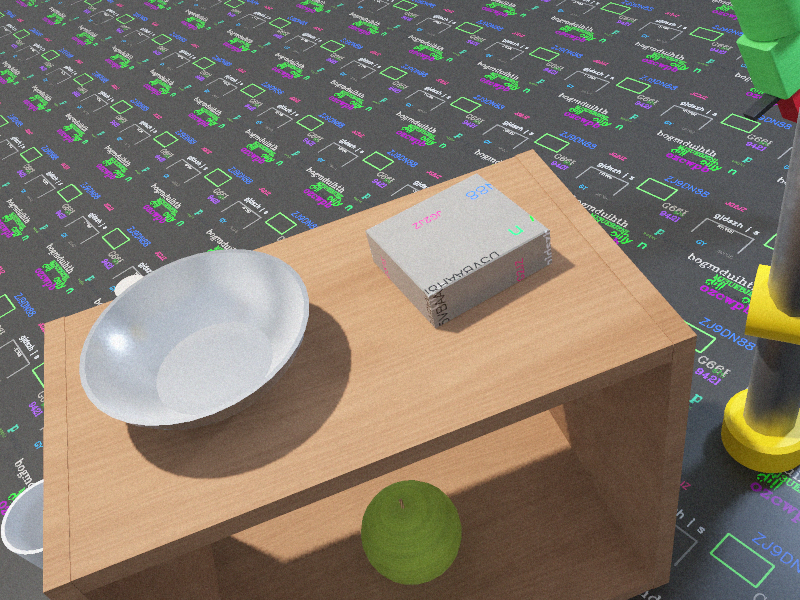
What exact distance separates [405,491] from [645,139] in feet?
2.006

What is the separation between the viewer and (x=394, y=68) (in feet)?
4.129

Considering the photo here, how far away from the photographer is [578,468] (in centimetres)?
68.3

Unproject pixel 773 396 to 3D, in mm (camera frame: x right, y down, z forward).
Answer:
(286, 74, 613)

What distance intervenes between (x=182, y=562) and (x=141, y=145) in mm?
813

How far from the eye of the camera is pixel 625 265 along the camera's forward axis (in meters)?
0.463

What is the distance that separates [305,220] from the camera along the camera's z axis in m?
1.022

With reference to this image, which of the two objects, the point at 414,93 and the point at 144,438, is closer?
the point at 144,438

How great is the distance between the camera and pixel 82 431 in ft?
1.477

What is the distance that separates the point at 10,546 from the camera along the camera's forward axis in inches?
25.55

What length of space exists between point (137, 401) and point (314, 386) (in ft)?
0.321

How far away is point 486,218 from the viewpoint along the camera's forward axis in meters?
0.474

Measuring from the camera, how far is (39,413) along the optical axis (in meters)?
0.866

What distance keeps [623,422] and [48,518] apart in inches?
14.05

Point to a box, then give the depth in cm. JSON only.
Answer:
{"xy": [459, 248], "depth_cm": 46.0}

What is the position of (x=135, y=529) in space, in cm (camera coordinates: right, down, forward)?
(-13.1, 11.4, 39.7)

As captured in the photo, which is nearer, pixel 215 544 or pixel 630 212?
pixel 215 544

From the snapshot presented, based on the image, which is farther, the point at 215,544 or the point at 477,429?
the point at 215,544
